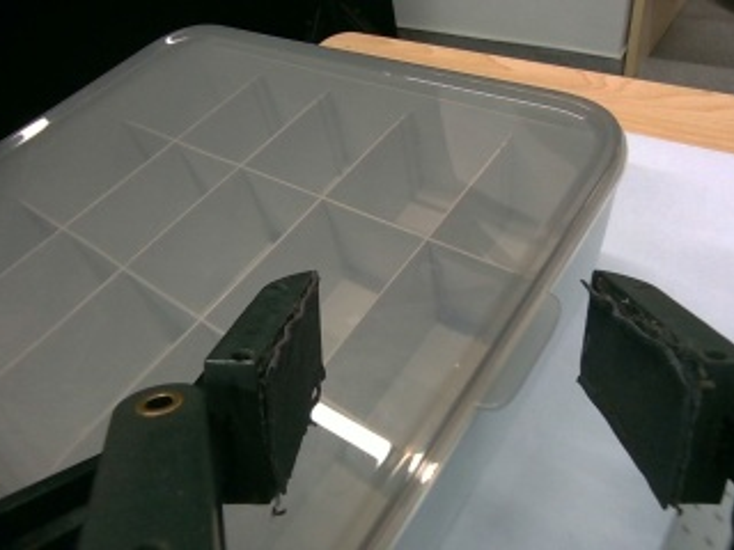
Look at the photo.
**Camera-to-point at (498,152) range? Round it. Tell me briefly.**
The depth is 23 centimetres.

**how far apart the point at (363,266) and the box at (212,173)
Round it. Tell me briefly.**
Around 12 centimetres.

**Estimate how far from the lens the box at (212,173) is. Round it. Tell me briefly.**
Maybe 28 centimetres.

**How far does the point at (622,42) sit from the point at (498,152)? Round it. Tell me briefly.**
roughly 128 centimetres

